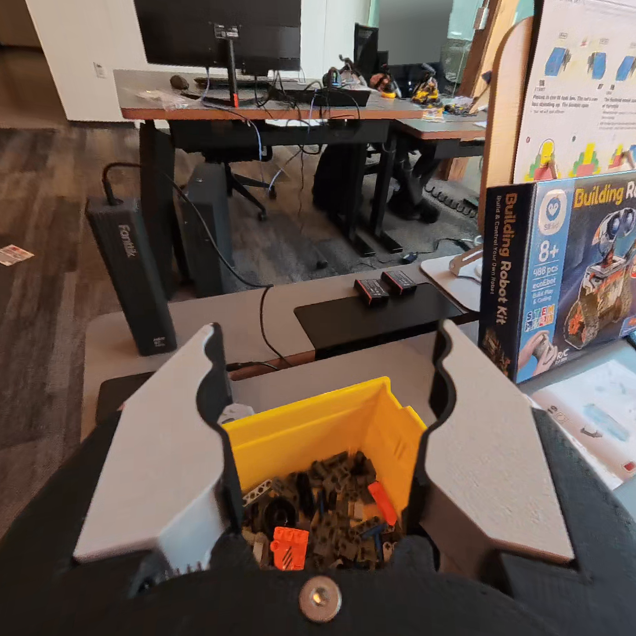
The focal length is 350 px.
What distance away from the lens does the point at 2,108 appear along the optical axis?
3.845m

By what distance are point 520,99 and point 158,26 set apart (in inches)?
51.49

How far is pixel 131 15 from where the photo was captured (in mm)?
3395

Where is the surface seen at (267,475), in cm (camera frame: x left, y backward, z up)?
(4.5, -30.4, -14.3)

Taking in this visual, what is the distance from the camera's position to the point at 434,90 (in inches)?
89.19

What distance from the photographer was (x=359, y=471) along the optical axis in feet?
1.074

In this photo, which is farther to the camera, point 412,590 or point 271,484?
point 271,484

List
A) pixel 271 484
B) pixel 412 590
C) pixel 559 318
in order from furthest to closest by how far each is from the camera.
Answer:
pixel 559 318, pixel 271 484, pixel 412 590

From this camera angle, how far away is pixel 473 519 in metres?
0.059

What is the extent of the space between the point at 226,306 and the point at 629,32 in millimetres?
611

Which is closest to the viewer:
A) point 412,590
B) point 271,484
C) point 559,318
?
point 412,590

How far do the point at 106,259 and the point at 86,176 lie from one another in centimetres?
301.1

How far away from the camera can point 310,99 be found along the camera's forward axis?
1.572 metres

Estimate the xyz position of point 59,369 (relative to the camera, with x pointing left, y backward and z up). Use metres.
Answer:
(0.945, -1.323, -0.202)

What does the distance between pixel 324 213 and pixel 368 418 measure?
2.413 m

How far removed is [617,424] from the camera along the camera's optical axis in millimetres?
395

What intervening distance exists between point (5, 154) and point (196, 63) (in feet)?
8.653

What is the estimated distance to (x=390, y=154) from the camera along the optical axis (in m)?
2.049

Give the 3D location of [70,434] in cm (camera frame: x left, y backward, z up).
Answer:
(78.1, -111.5, -37.8)

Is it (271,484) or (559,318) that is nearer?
(271,484)

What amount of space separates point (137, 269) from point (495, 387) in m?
0.372

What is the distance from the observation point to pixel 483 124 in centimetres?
190.8
